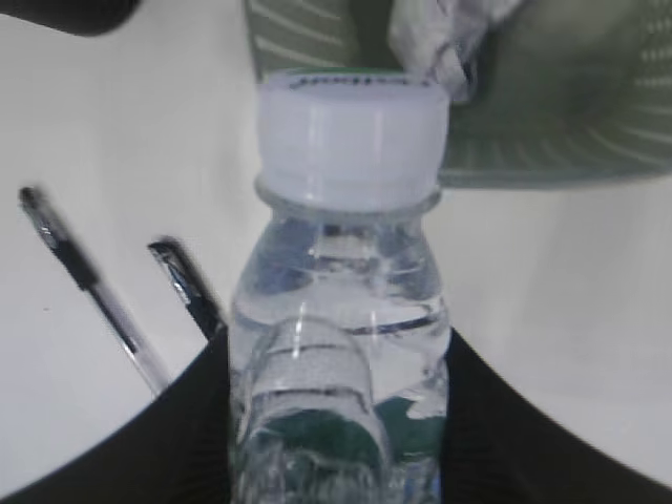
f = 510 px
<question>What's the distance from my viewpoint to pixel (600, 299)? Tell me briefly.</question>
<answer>Roughly 23.8cm.</answer>
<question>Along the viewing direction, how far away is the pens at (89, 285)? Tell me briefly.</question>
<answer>Depth: 30.3cm.</answer>
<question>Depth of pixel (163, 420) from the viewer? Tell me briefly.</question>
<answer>About 7.8cm from the camera.</answer>
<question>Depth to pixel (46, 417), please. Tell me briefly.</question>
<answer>I'd say 33.5cm.</answer>
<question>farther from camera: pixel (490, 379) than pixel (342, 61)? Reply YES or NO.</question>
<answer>NO.</answer>
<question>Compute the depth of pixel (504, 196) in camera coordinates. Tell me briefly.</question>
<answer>Somewhere near 24.2cm.</answer>
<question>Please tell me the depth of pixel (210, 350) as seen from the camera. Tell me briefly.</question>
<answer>It's roughly 10.3cm from the lens.</answer>
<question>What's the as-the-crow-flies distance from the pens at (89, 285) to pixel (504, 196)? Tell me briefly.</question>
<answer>The distance is about 23.6cm.</answer>
